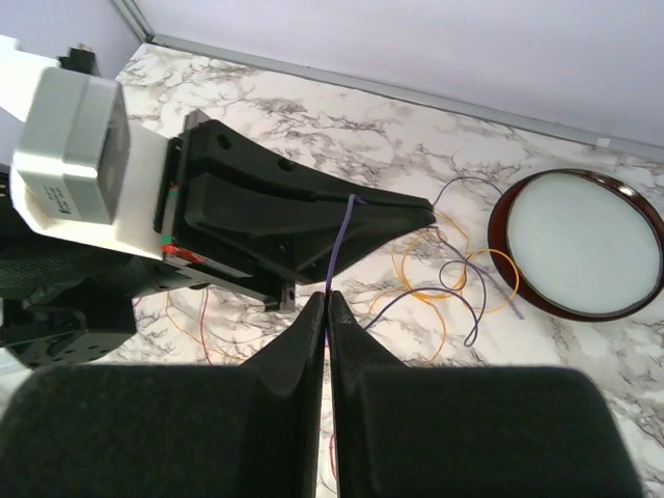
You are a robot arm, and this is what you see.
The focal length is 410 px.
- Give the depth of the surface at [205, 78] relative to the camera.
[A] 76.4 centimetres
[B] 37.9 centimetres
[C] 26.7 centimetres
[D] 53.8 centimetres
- [A] 76.4 centimetres
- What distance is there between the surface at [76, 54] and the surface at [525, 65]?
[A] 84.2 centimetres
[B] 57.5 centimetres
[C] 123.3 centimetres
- [B] 57.5 centimetres
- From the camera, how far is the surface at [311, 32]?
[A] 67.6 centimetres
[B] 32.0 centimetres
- [A] 67.6 centimetres
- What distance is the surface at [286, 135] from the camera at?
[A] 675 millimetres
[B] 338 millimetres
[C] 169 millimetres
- [A] 675 millimetres
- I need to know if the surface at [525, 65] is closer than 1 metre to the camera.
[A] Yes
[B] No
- [A] Yes
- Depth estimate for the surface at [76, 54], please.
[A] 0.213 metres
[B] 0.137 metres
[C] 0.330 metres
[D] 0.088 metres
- [B] 0.137 metres
